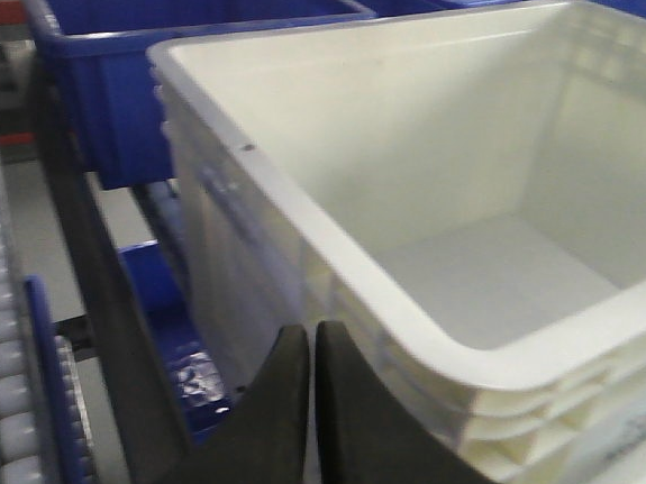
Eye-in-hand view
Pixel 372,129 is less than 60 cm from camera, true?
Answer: yes
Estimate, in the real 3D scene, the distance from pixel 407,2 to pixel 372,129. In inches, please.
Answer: roughly 14.8 in
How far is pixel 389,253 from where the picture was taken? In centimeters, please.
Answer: roughly 52.1 cm
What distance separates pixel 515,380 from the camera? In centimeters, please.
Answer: roughly 15.2 cm
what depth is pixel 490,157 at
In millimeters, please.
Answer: roughly 531 mm
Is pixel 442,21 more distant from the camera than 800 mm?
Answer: no
